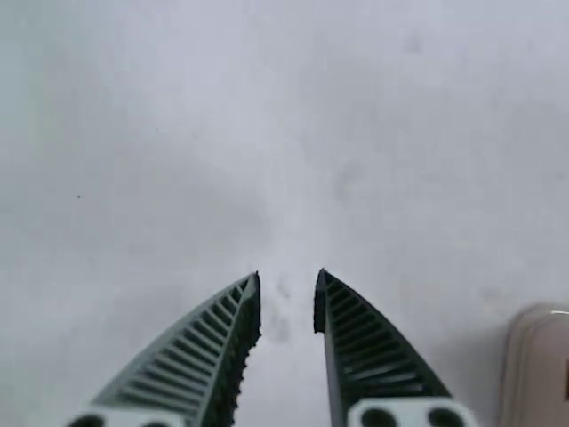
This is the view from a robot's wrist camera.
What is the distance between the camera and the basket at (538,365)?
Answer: About 14.0 centimeters.
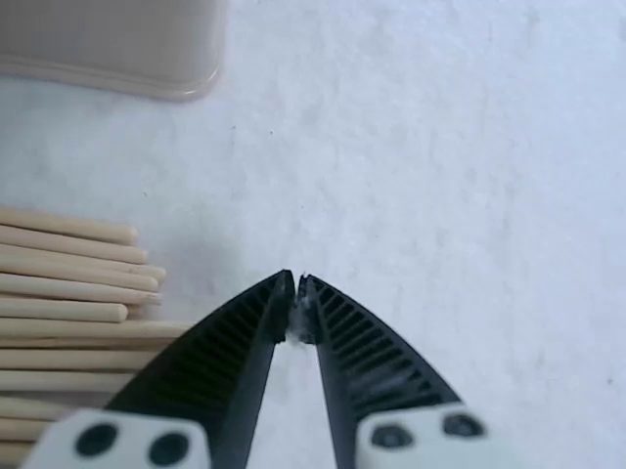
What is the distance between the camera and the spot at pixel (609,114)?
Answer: About 27.4 centimeters.
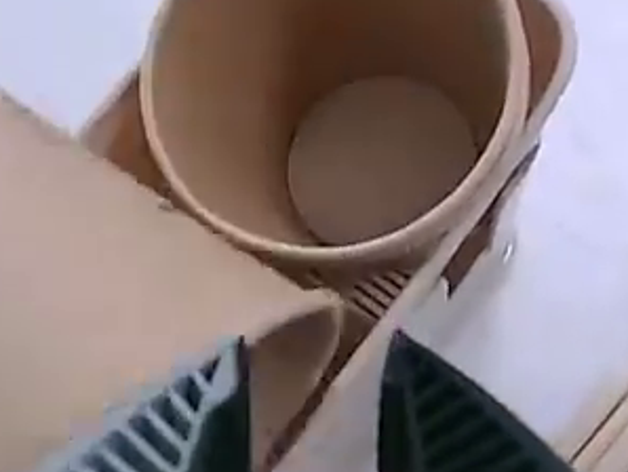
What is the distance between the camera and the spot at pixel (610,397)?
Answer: About 31.3 centimeters.
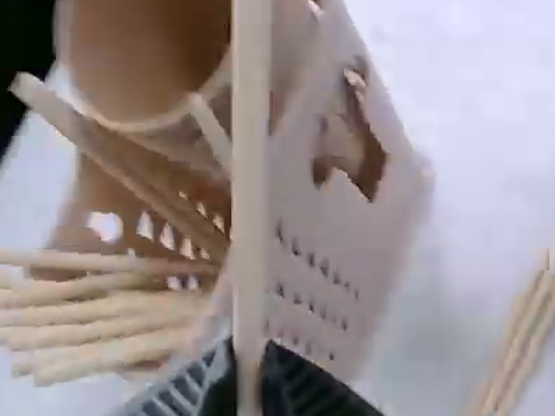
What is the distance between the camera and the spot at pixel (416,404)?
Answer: About 31.8 centimeters.
